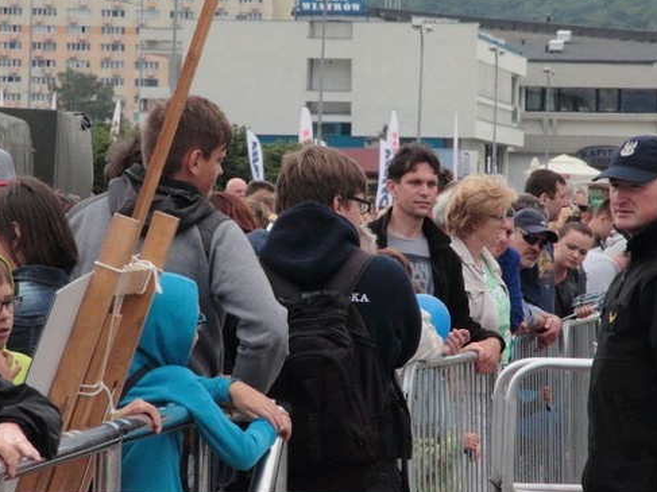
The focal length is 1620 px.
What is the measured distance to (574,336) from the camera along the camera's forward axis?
947cm

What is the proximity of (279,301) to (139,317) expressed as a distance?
130cm

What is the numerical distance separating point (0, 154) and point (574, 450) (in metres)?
3.08

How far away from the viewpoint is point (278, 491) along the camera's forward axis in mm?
4871

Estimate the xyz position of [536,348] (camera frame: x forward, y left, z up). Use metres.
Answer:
(8.69, -1.11, -0.55)

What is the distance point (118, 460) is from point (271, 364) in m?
1.01

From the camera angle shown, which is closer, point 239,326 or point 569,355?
point 239,326

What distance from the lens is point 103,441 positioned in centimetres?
364

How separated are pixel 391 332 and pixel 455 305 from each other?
6.18 feet

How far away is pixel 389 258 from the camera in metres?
5.33

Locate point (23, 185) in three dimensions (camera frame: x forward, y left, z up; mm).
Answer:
(5140, 968, 193)

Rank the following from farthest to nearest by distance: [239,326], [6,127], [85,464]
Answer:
[6,127]
[239,326]
[85,464]

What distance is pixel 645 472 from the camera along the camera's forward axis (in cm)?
478

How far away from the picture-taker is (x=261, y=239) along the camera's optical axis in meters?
6.81

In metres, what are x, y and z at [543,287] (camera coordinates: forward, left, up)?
(9.37, -1.23, -0.24)

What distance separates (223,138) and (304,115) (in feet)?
140

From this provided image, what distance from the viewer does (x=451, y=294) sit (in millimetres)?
6995

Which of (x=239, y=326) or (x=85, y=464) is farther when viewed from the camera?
(x=239, y=326)

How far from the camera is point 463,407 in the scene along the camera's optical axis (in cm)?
661

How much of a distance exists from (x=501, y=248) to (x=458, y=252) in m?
0.90

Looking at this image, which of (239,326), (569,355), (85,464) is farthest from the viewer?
(569,355)

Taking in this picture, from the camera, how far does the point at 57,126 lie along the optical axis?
1126 inches

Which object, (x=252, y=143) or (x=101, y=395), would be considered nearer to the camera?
(x=101, y=395)
